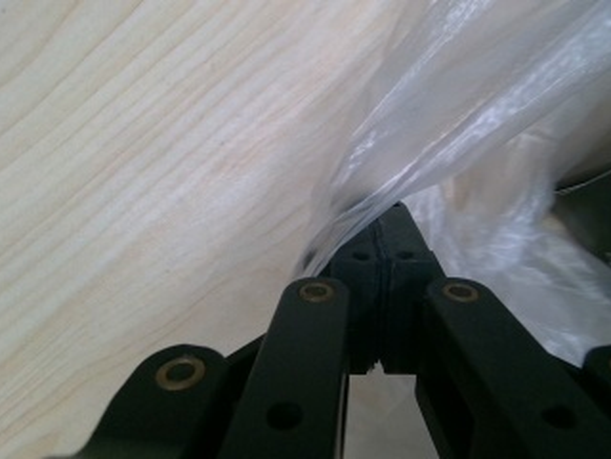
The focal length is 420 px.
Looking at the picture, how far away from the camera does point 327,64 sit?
0.142 meters

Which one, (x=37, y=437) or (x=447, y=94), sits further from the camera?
(x=37, y=437)

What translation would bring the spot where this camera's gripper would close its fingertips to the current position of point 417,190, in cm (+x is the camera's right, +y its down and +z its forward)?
(1.5, -1.4, 1.2)

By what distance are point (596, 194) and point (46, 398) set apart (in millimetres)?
186

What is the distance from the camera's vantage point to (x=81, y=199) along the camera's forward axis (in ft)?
0.497

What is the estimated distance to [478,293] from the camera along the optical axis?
74mm

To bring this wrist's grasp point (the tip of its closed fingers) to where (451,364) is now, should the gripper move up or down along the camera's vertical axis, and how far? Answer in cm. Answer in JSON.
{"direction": "down", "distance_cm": 1.9}

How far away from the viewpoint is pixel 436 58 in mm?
128

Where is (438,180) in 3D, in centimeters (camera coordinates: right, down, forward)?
(4.1, -1.5, 12.4)

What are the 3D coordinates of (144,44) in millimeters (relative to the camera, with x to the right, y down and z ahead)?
(-57, -66, 152)

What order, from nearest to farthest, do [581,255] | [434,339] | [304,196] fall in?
[434,339], [581,255], [304,196]

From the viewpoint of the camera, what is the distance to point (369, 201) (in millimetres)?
118

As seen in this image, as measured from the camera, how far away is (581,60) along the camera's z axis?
4.51 inches

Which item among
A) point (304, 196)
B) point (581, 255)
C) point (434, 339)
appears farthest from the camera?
point (304, 196)

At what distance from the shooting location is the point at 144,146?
5.88 inches

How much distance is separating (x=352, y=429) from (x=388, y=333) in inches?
2.60

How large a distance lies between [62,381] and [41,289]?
0.107 ft

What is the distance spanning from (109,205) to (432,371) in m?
0.123

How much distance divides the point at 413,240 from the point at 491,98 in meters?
0.057

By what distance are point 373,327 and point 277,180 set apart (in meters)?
0.071

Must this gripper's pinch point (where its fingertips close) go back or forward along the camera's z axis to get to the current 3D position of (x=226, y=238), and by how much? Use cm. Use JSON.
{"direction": "forward", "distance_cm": 3.3}

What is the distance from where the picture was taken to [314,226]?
13.5 centimetres

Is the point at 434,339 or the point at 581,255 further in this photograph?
the point at 581,255

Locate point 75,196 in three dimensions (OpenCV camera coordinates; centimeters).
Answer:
(-8.1, -1.2, 15.2)

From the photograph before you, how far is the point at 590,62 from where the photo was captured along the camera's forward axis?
114 millimetres

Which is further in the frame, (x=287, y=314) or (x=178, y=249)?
(x=178, y=249)

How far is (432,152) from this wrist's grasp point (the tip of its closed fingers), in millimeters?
34
